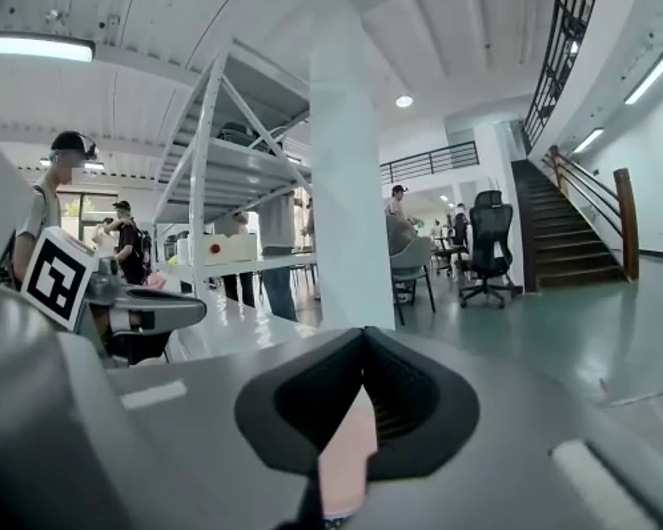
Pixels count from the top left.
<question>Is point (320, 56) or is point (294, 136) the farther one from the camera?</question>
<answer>Point (294, 136).</answer>
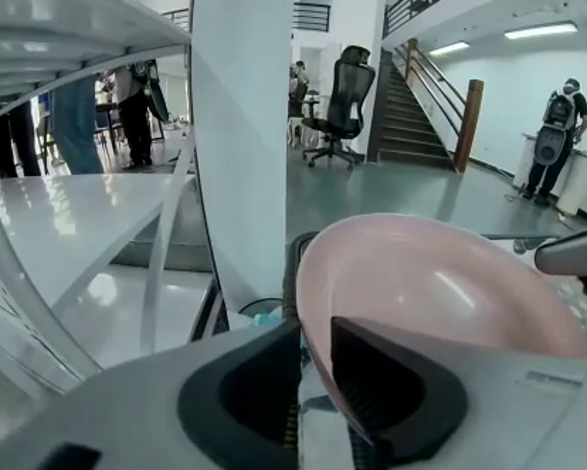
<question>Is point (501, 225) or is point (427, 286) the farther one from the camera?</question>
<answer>Point (501, 225).</answer>
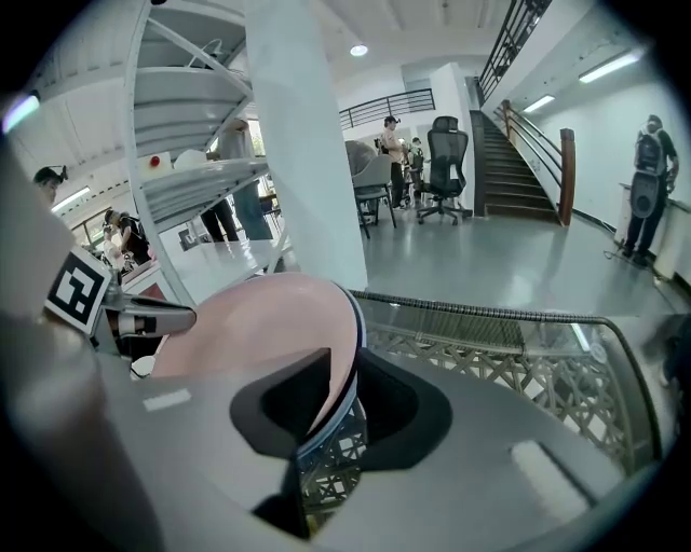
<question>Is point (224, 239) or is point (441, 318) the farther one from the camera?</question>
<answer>Point (224, 239).</answer>
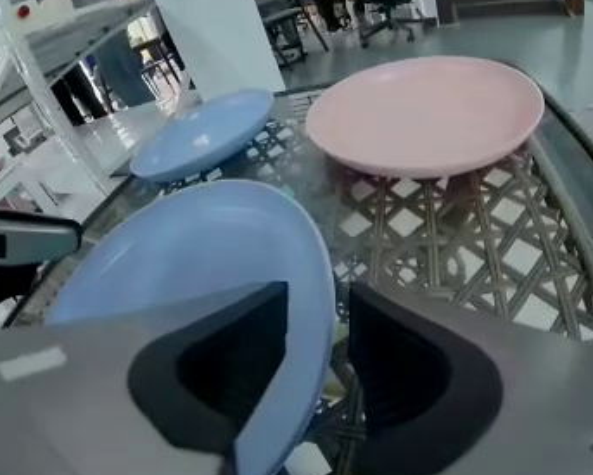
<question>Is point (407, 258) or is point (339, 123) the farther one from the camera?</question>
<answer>Point (339, 123).</answer>
